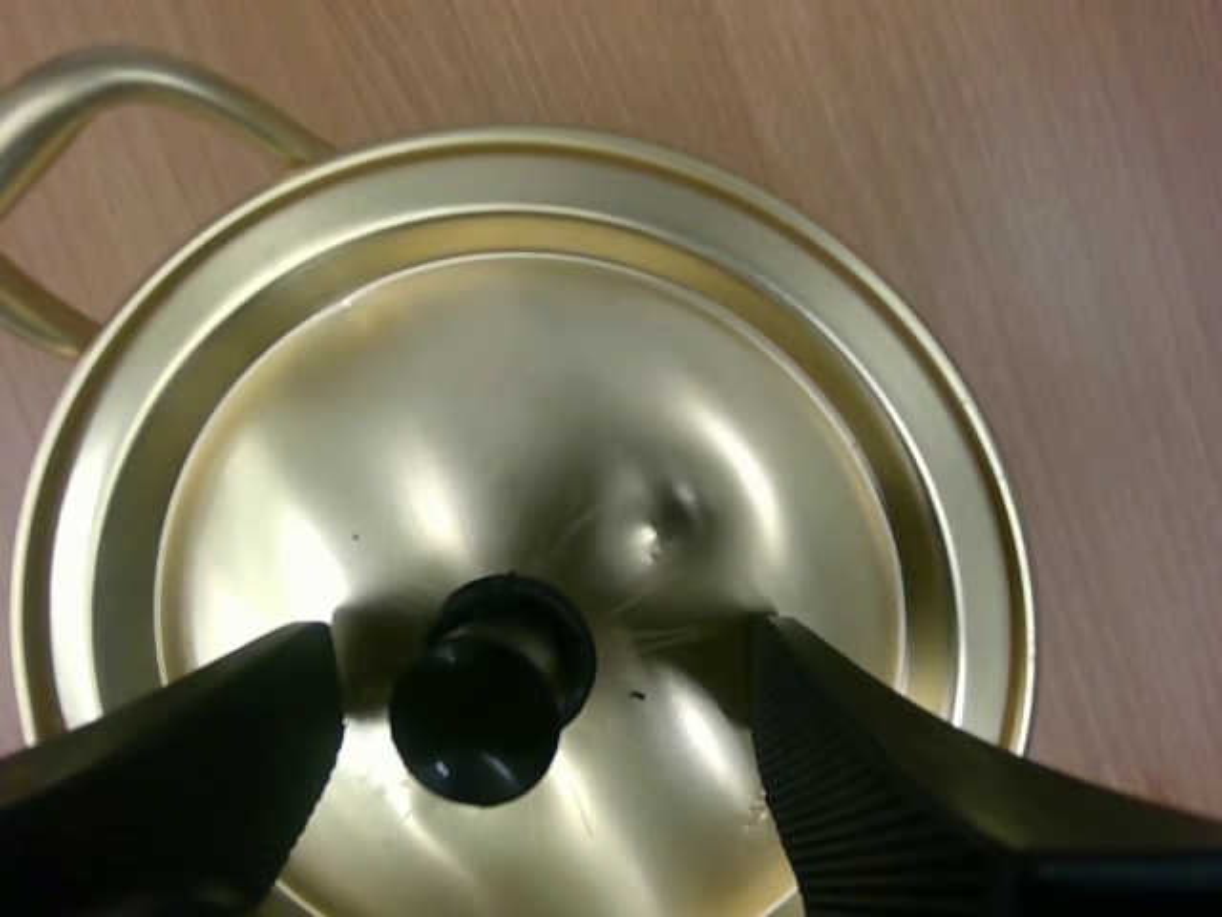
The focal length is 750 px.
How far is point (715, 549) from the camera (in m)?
0.125
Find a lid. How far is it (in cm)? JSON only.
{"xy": [562, 358], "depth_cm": 12.3}
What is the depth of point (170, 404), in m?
0.124
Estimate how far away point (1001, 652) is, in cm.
12.0
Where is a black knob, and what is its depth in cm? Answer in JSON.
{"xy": [503, 677], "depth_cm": 9.8}
